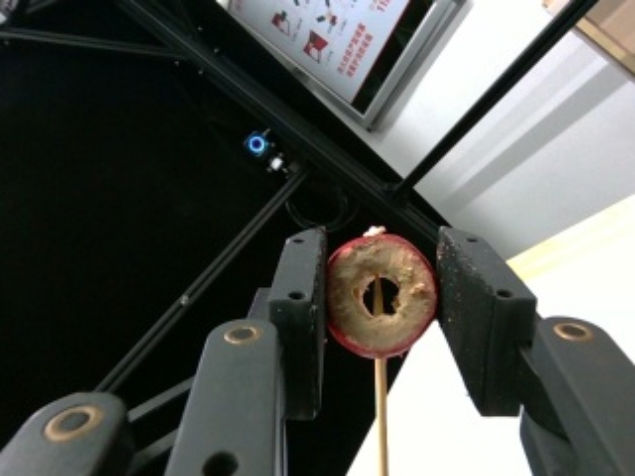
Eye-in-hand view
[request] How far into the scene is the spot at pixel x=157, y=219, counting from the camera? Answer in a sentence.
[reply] That's 143 centimetres.
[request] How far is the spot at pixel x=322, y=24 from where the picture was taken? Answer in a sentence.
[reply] That's 157 centimetres.
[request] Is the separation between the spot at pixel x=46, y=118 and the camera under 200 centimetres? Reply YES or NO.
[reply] YES
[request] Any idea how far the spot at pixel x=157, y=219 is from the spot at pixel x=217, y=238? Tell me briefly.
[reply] 20 centimetres or so.
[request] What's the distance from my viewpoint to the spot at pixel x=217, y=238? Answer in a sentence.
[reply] The depth is 147 centimetres.
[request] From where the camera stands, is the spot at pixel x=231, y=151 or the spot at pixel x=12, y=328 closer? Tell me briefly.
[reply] Should be the spot at pixel x=12, y=328.
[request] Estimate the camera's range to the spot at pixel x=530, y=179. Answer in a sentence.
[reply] The camera is 149 centimetres from the spot at pixel x=530, y=179.
